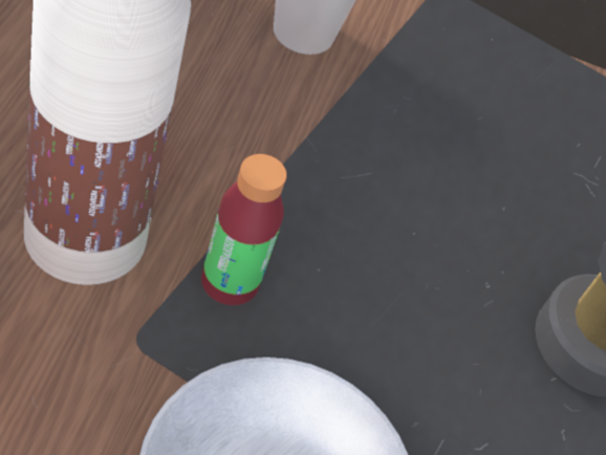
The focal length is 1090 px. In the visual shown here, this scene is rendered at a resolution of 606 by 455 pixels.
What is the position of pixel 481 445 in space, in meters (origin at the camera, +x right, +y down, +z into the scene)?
(0.126, 0.153, 0.768)

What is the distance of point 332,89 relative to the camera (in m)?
0.948

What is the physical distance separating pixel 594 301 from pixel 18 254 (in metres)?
0.413

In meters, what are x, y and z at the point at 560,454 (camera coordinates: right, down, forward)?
(0.183, 0.161, 0.778)

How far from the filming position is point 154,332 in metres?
0.764

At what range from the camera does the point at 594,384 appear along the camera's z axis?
799mm

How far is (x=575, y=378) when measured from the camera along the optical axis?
0.804 metres

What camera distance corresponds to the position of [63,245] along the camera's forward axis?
0.741 metres

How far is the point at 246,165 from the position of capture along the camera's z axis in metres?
0.706

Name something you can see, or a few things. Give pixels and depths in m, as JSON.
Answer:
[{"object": "bottle", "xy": [244, 232], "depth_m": 0.722}, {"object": "cup", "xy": [309, 1], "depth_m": 0.908}]

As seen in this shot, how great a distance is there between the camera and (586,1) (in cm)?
129.8

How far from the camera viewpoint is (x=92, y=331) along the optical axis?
2.475ft
